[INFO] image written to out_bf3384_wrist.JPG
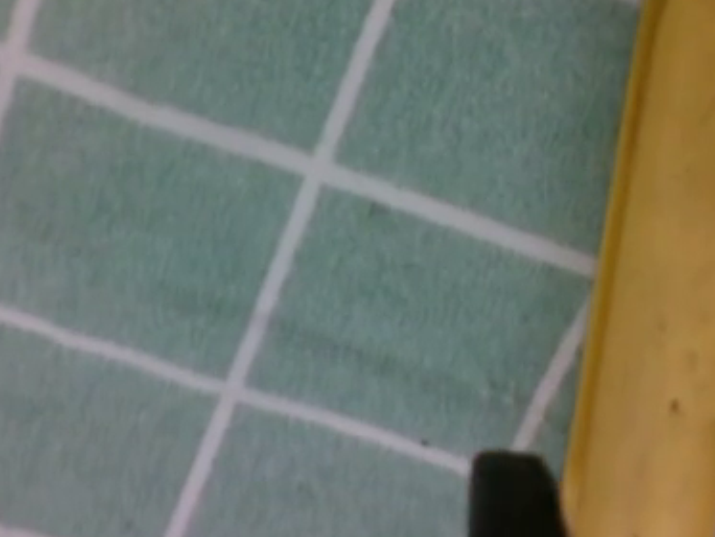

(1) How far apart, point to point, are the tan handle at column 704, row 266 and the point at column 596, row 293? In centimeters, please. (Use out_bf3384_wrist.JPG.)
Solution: 1.6cm
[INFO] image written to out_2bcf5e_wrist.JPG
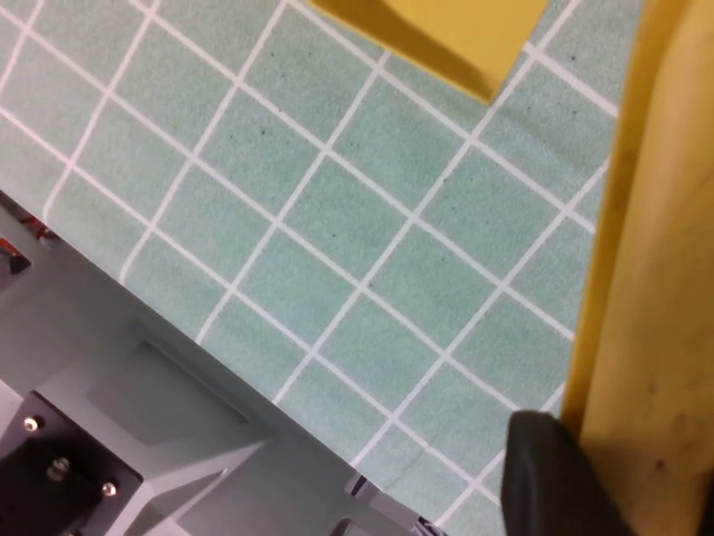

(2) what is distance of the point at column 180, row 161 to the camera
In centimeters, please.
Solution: 29.7cm
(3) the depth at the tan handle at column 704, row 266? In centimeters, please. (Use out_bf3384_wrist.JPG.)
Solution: 16.1cm
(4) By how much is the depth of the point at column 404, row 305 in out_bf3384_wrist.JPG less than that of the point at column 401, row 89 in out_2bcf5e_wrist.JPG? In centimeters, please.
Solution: 8.9cm
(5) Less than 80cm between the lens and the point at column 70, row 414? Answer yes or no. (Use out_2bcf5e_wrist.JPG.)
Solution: yes
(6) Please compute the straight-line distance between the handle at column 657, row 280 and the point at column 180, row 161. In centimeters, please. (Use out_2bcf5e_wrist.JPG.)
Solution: 24.3cm
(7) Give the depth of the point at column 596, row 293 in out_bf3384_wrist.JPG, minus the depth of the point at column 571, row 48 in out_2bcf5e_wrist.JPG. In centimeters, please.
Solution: -8.3cm
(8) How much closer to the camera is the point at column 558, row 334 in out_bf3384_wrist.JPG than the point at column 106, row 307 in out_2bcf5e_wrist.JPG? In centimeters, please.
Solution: 32.1cm
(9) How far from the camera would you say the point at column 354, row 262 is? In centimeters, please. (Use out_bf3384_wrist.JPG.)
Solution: 17.7cm
